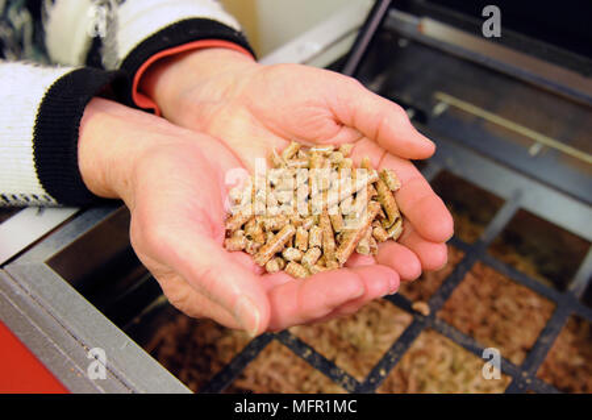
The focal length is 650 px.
camera depth of the pile of wood pellets at x=313, y=211 - 16.1 inches
breadth of the pile of wood pellets at x=313, y=211 - 3.1 inches
